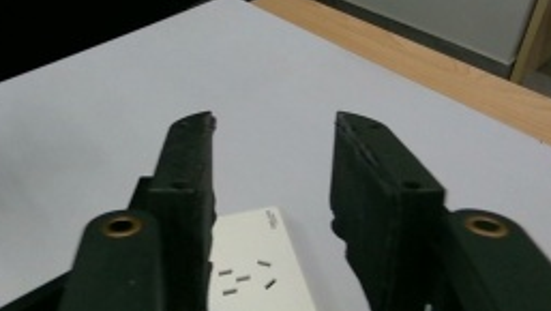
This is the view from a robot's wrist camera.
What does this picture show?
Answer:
A black two-fingered gripper is held over a pale surface with a white power strip on it.
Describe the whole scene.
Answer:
Two dark gripper fingers reach into view above a plain, pale surface. A white power strip with socket slots lies at the bottom, partly out of view. A light wood edge runs along the upper right, and the upper left corner is very dark.
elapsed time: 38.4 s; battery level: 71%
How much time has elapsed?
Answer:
38.4 s
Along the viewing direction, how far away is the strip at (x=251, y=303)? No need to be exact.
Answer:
That's 26 cm.
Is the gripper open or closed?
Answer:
It is open.
